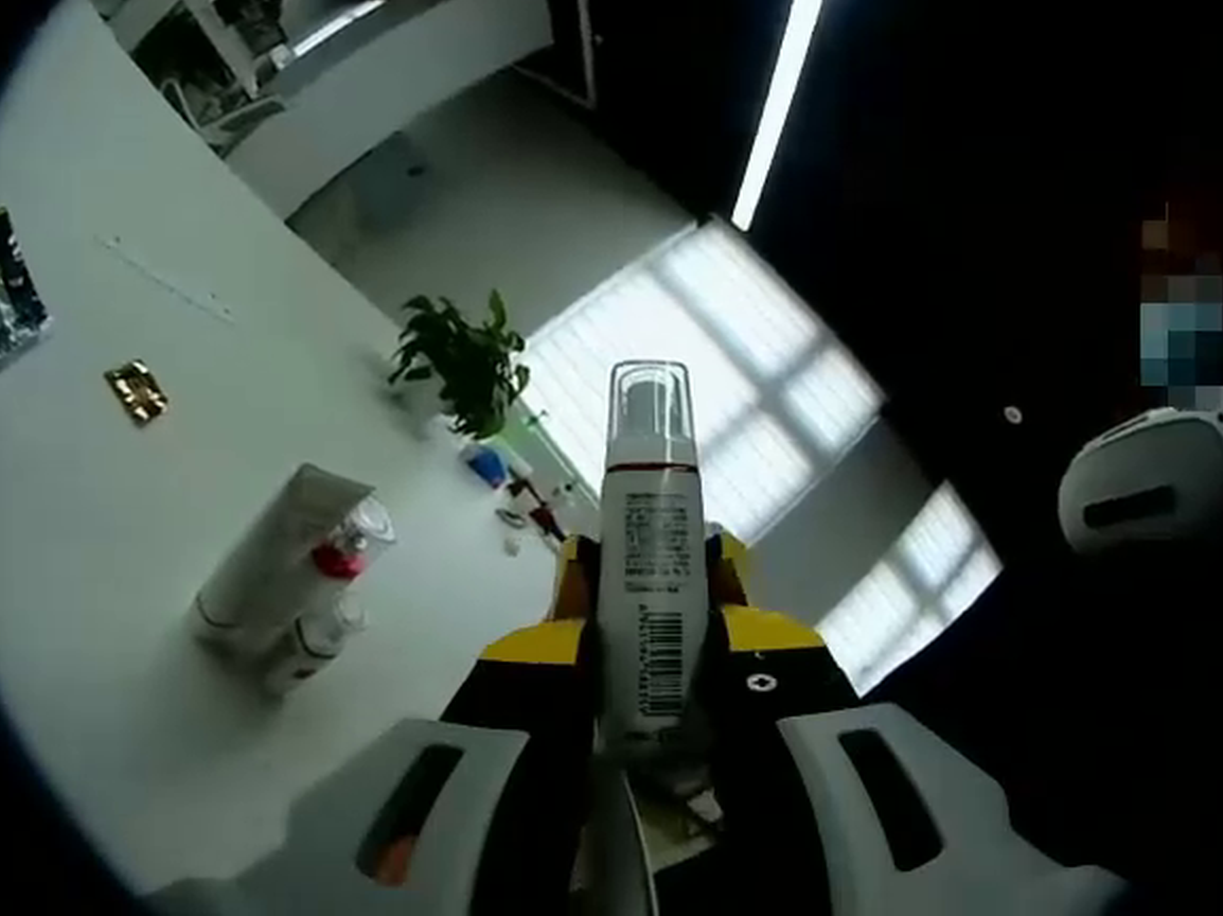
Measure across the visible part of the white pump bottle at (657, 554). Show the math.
Actual size ~ 2.6 cm
Edges: (600, 554), (704, 554)
Size in pixels = 704 - 600 = 104 px
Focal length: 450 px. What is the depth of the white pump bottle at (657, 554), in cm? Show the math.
Distance from the camera = focal length * actual size / size in pixels = 450 * 2.6 / 104 = 11.2 cm
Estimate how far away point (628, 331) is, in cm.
272.4
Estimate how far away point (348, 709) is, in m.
0.251
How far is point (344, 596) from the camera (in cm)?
21.7
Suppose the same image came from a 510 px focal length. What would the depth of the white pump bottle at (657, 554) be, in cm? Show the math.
Distance from the camera = focal length * actual size / size in pixels = 510 * 2.6 / 104 = 12.8 cm
